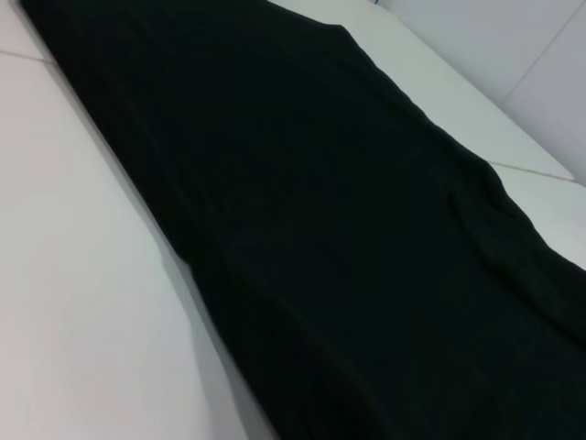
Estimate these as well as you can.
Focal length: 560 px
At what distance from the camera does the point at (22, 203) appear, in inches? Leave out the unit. 10.5
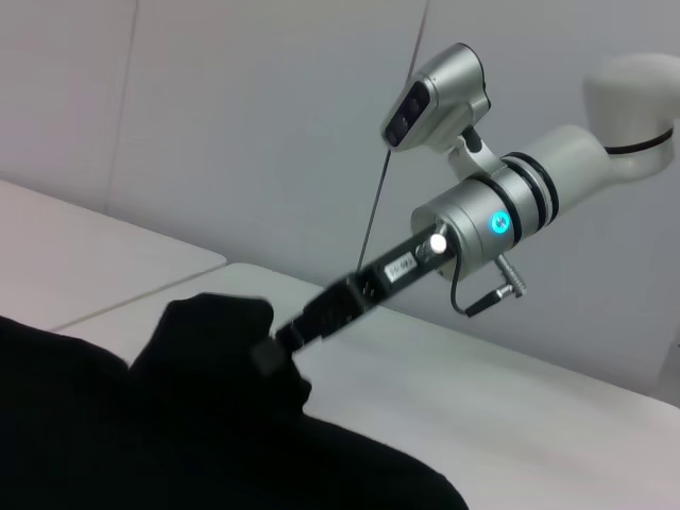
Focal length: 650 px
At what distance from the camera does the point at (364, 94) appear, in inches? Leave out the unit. 32.1
